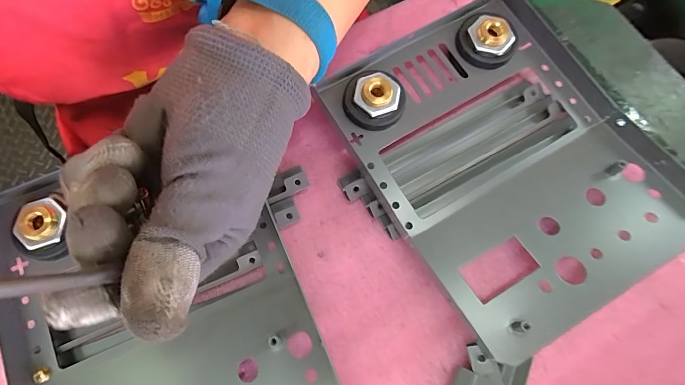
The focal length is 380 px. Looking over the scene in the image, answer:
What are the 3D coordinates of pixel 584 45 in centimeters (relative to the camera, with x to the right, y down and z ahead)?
(17.8, -10.9, 29.0)

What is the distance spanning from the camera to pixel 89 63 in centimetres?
20.6

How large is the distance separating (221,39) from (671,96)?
0.30 metres

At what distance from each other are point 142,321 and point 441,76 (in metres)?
0.22

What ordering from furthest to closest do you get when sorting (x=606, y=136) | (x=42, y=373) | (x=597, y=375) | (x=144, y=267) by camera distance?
(x=606, y=136) → (x=597, y=375) → (x=42, y=373) → (x=144, y=267)

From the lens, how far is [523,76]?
26.7 centimetres

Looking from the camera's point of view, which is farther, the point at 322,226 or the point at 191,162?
the point at 322,226

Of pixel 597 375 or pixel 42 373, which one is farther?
pixel 597 375

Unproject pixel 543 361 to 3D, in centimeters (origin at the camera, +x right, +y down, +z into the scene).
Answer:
(11.1, 9.4, 21.6)

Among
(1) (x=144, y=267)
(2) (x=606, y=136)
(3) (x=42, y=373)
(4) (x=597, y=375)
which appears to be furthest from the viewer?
(2) (x=606, y=136)

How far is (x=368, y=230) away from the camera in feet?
0.77

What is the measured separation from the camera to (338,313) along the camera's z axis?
0.724ft

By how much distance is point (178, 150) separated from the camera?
138mm

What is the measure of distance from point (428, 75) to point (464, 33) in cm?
3.6

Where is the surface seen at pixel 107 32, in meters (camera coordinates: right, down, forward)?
(-0.126, -0.086, 0.195)

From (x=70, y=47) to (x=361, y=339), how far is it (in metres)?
0.23

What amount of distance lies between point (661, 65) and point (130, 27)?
0.35 m

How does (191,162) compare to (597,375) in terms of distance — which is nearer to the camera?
(191,162)

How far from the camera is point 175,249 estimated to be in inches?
5.11

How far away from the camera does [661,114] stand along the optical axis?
27.1cm

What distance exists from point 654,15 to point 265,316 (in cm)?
39.2

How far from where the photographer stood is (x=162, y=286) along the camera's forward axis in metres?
0.12

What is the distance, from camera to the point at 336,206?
0.24m
